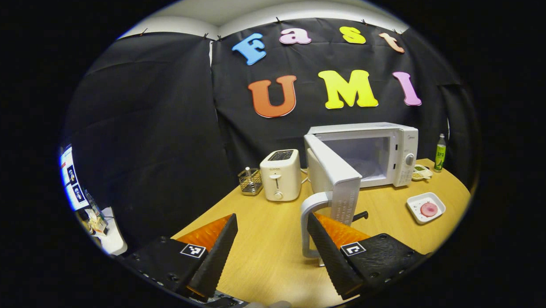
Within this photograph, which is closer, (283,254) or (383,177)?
(283,254)

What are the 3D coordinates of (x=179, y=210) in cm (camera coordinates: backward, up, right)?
(-66.3, -39.1, -58.0)

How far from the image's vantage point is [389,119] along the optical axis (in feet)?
2.049

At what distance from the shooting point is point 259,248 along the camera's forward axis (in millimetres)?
272

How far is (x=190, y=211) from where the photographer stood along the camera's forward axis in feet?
2.351

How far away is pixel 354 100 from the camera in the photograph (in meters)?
0.686

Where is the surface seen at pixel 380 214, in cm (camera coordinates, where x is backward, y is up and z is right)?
(-27.6, -19.2, 30.2)

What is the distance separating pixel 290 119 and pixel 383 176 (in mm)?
599

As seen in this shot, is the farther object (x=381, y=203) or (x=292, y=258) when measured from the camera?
(x=381, y=203)

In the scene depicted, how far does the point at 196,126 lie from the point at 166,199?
0.534 meters

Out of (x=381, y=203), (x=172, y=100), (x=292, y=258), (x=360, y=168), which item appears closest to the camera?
(x=292, y=258)

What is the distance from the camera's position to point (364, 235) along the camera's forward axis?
7.7 centimetres

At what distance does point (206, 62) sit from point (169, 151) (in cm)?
75.3

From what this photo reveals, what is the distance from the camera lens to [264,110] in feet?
2.692

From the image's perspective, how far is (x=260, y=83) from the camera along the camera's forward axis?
0.788 m

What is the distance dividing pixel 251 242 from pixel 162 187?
65.6 cm

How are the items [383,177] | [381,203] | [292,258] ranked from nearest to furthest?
[292,258], [381,203], [383,177]

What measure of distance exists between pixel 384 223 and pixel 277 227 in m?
0.301

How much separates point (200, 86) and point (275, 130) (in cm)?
60.9

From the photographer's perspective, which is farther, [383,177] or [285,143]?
[285,143]

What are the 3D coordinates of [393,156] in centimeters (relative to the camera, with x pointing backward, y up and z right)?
(-35.2, -0.8, 40.9)

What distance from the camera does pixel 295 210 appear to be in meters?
0.414

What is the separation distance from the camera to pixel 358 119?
2.310ft
